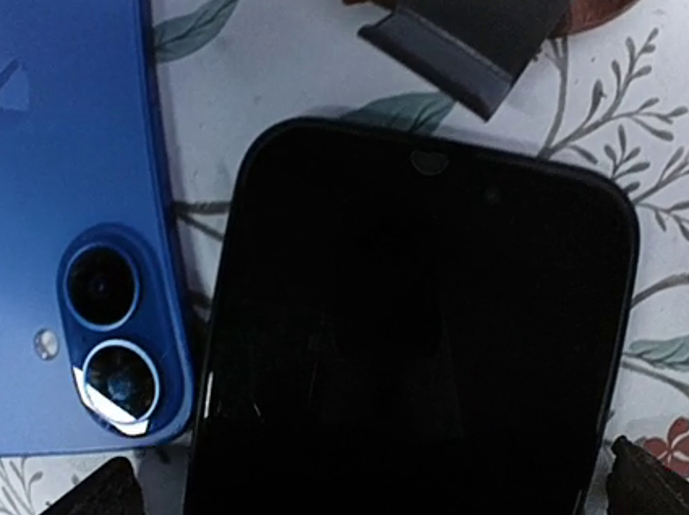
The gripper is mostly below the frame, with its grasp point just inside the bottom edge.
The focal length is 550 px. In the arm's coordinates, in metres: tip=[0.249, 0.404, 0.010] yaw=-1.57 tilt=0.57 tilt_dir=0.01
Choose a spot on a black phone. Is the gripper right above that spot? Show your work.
Black phone: at (422, 297)
Spot straight below the gripper: (376, 490)
Offset right in the picture ≈ 0.009 m
Offset up in the picture ≈ 0.036 m
Picture right, in the arm's axes = (cos(yaw), sin(yaw)) = (cos(-1.57), sin(-1.57)) = (0.001, -1.000)
Picture up, in the arm's axes = (-sin(yaw), cos(yaw)) = (1.000, 0.001)
Move = offset right × picture right + offset up × picture up = 0.009 × (0.001, -1.000) + 0.036 × (1.000, 0.001) = (0.036, -0.009) m
Goal = tip + move = (0.249, 0.404) + (0.036, -0.009) = (0.285, 0.395) m
Length of the move = √(0.036² + (-0.009)²) = 0.037 m
Lined up (within 0.02 m)? 0.037 ≥ 0.02, so no
